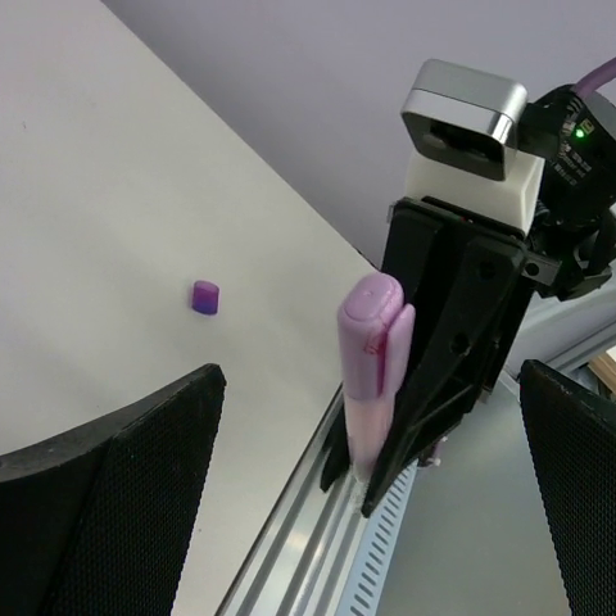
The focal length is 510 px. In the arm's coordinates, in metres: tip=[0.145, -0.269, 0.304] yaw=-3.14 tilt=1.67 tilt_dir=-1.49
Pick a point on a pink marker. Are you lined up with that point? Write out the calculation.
Pink marker: at (375, 324)
Where the gripper would land, going straight down: (367, 373)
Error right in the image ≈ -0.012 m
Error up in the image ≈ -0.001 m
Image right, in the arm's axes = (cos(yaw), sin(yaw)) = (cos(-3.14), sin(-3.14)) = (-1.000, -0.002)
Image up, in the arm's axes = (-sin(yaw), cos(yaw)) = (0.002, -1.000)
Move = error right × image right + error up × image up = -0.012 × (-1.000, -0.002) + (-0.001) × (0.002, -1.000) = (0.012, 0.001) m
Goal = tip + move = (0.145, -0.269) + (0.012, 0.001) = (0.157, -0.268) m
Distance to move = √(0.012² + 0.001²) = 0.012 m
Lined up (within 0.02 m)? 0.012 < 0.02, so yes
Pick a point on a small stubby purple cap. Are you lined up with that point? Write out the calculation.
Small stubby purple cap: at (204, 291)
Where the gripper would land, going straight down: (367, 373)
Error right in the image ≈ 0.006 m (as if seen from straight overhead; perspective puts the point's pixel left of the landing spot)
Error up in the image ≈ 0.290 m
Image right, in the arm's axes = (cos(yaw), sin(yaw)) = (cos(-3.14), sin(-3.14)) = (-1.000, -0.002)
Image up, in the arm's axes = (-sin(yaw), cos(yaw)) = (0.002, -1.000)
Move = error right × image right + error up × image up = 0.006 × (-1.000, -0.002) + 0.290 × (0.002, -1.000) = (-0.005, -0.290) m
Goal = tip + move = (0.145, -0.269) + (-0.005, -0.290) = (0.140, -0.559) m
Distance to move = √((-0.005)² + (-0.290)²) = 0.290 m
Lined up (within 0.02 m)? 0.290 ≥ 0.02, so no
